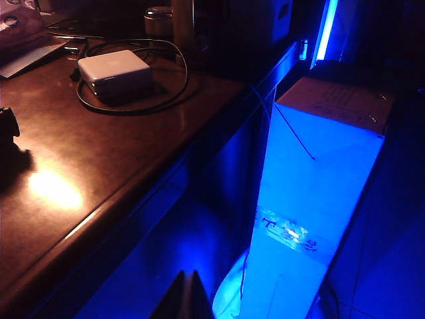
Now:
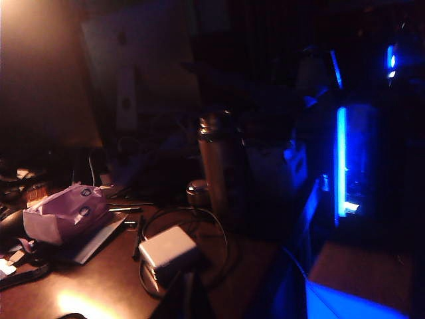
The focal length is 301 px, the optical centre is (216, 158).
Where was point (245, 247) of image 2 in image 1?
[207, 82]
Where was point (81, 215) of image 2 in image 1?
[6, 25]
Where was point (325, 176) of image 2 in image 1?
[305, 41]
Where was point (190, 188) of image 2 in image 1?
[150, 12]
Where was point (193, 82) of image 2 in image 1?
out of view
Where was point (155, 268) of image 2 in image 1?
[95, 81]
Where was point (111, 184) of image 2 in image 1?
[51, 11]
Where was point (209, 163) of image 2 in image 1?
out of view
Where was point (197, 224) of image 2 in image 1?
[154, 59]
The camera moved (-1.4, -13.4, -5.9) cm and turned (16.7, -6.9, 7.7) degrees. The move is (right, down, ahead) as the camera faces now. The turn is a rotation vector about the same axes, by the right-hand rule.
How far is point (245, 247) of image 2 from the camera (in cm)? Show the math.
In image 1: (207, 82)
Lens distortion: small
Without the rotation = (207, 82) rotated by (-16.7, 6.9, -7.7) degrees = (239, 170)
Parallax in y = 170 - 247 = -77 px
Pixels from centre = 170 - 158 = 12 px
Depth = (focal length × move down - pixels from centre × move ahead) / parallax = (301 × (-13.4) - 12 × (-5.9)) / (-77) = (-4033.4 - (-70.8)) / (-77) = -3962.6 / (-77) = 51.5 cm
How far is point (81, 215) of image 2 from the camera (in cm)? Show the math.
In image 1: (6, 25)
Lens distortion: small
Without the rotation = (6, 25) rotated by (-16.7, 6.9, -7.7) degrees = (59, 148)
Parallax in y = 148 - 215 = -67 px
Pixels from centre = 148 - 158 = -10 px
Depth = (focal length × move down - pixels from centre × move ahead) / parallax = (301 × (-13.4) - (-10) × (-5.9)) / (-67) = (-4033.4 - 59) / (-67) = -4092.4 / (-67) = 61.1 cm
